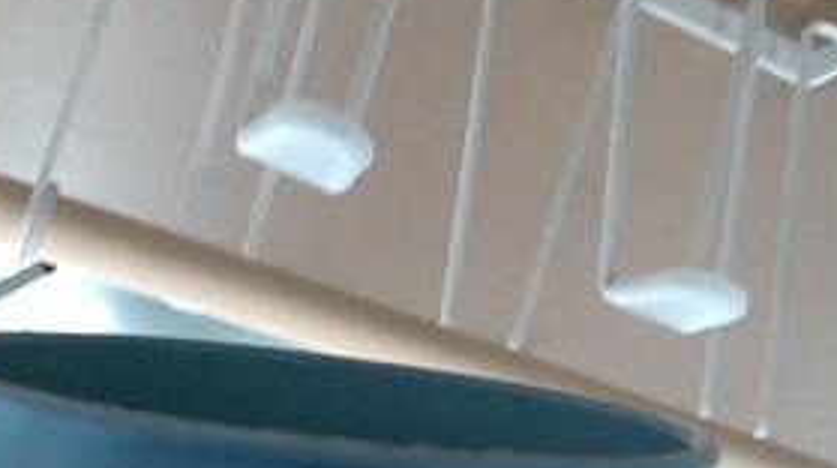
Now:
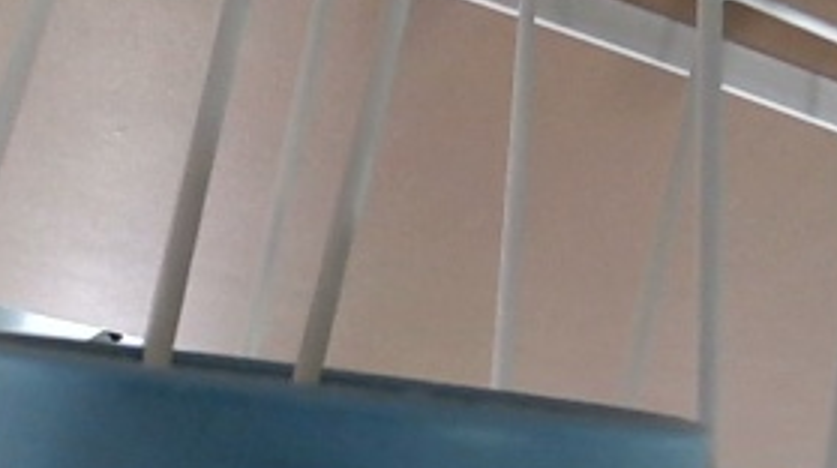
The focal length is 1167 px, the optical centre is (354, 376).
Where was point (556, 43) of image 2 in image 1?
out of view
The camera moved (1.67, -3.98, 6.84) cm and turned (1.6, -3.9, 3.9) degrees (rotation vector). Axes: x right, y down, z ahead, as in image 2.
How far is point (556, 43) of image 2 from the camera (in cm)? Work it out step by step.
Same point in image 1: out of view, so can't triangulate
Depth by eye ≈ 30.7 cm
